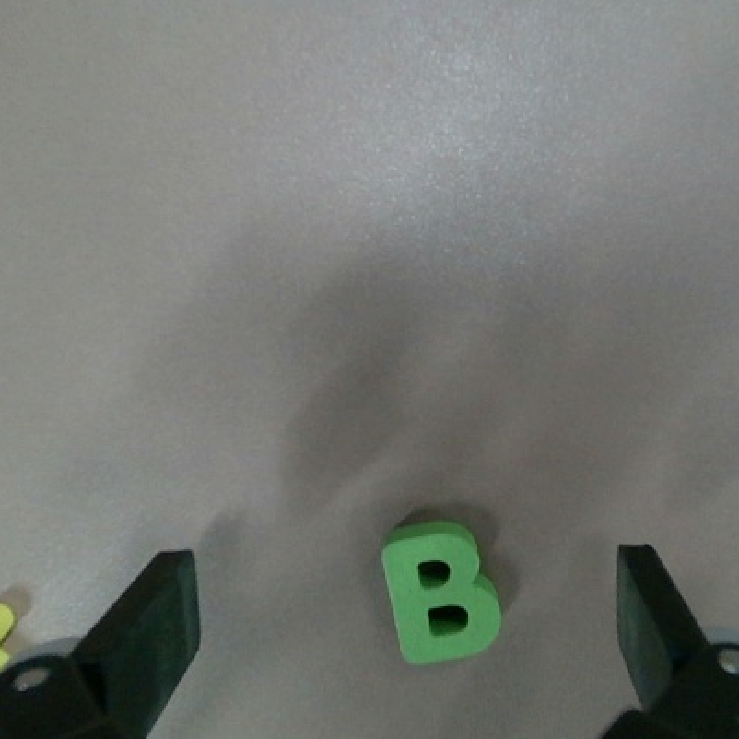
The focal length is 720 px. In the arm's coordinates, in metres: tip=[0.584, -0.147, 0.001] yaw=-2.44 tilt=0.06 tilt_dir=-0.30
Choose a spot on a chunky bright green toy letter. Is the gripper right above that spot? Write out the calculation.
Chunky bright green toy letter: pixel (445, 601)
Spot straight below the gripper: (408, 558)
Offset right in the picture: about 0.008 m
Offset up in the picture: about -0.011 m
Picture right, in the arm's axes = (cos(yaw), sin(yaw)) = (cos(-2.44), sin(-2.44)) = (-0.764, -0.645)
Picture up, in the arm's axes = (-sin(yaw), cos(yaw)) = (0.645, -0.764)
Move = offset right * picture right + offset up * picture up = 0.008 * (-0.764, -0.645) + (-0.011) * (0.645, -0.764) = (-0.013, 0.003) m
Target = tip + move = (0.584, -0.147) + (-0.013, 0.003) = (0.571, -0.144) m
Length of the move = sqrt((-0.013)^2 + 0.003^2) = 0.013 m
Lined up (within 0.02 m)? 0.013 < 0.02, so yes
